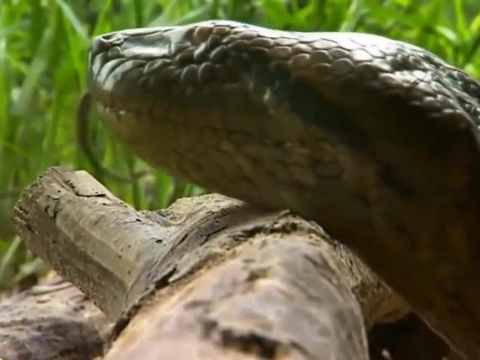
Question: Depth estimate for the wooden log at (204,274), please. Use a full sentence.
Answer: The scene depth at the wooden log at (204,274) is 44.0 cm.

